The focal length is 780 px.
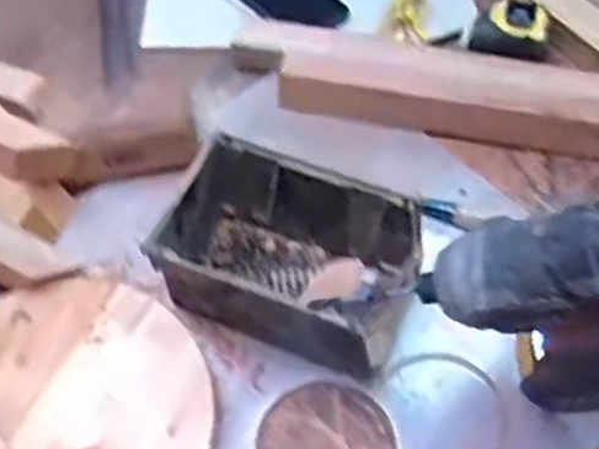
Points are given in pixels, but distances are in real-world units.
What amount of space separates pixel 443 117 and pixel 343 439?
33.8 centimetres

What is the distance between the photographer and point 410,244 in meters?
0.66

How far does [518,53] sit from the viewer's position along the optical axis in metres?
0.85

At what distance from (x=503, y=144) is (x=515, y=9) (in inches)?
6.34

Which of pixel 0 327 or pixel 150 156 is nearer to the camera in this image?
pixel 0 327

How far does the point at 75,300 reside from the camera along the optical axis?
0.66 metres

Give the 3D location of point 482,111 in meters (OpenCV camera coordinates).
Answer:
(0.177, -0.109, 0.764)

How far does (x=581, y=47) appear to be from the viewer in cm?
85.2

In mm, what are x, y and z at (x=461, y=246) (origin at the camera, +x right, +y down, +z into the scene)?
(91, 13, 440)

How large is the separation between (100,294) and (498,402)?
34.8 cm

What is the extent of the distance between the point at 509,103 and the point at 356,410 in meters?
0.33

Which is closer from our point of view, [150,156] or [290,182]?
[290,182]

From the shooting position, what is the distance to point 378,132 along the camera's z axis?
0.81 meters

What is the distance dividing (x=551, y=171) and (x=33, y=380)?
0.51 m

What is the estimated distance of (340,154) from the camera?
2.685 feet

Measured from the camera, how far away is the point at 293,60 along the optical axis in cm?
78.6

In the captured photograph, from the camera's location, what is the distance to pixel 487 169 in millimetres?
796

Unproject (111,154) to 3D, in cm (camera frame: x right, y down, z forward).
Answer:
(-18.0, -6.6, 75.1)

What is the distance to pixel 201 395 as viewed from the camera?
62.0cm

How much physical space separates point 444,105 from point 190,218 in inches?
11.20

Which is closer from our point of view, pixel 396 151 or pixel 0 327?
pixel 0 327
